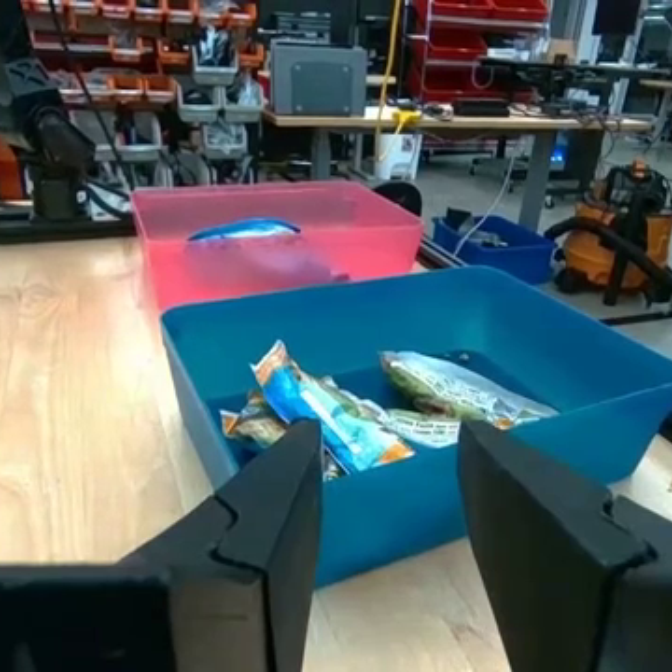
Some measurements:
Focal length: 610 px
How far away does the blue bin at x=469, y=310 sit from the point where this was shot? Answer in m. 0.45
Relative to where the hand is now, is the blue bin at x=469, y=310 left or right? right
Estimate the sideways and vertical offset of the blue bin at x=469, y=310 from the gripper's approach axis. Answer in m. 0.09 right, then 0.08 down
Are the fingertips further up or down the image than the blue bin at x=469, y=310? down
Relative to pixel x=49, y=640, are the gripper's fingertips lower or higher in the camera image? higher
